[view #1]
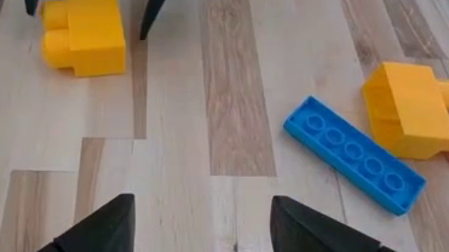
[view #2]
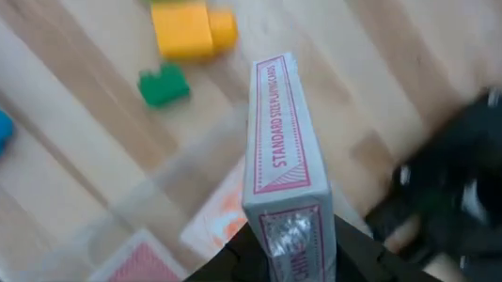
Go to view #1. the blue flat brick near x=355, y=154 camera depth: 0.273m.
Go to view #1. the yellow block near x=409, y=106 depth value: 0.272m.
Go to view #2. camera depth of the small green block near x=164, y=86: 0.214m.
